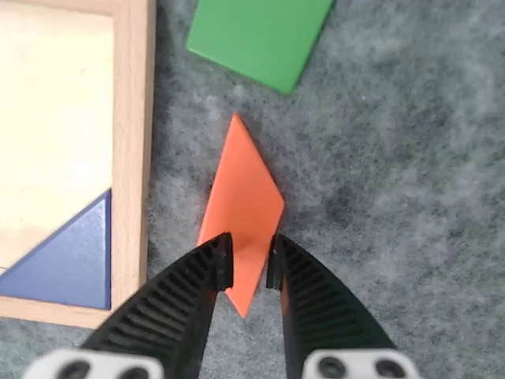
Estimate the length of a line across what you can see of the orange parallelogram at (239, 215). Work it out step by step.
True size: about 2.6 cm
Endpoints: (206, 206), (277, 226)
Size in pixels = sqrt((277 - 206)^2 + (226 - 206)^2) = 74 px
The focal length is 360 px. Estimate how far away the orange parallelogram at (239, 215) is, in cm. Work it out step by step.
Distance from the camera = focal length * true size / size in pixels = 360 * 2.6 / 74 = 12.6 cm
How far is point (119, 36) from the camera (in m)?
0.11
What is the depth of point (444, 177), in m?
0.13
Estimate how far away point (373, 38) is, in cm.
11.4
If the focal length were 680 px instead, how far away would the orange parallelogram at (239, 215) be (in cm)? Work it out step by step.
Distance from the camera = focal length * true size / size in pixels = 680 * 2.6 / 74 = 23.9 cm
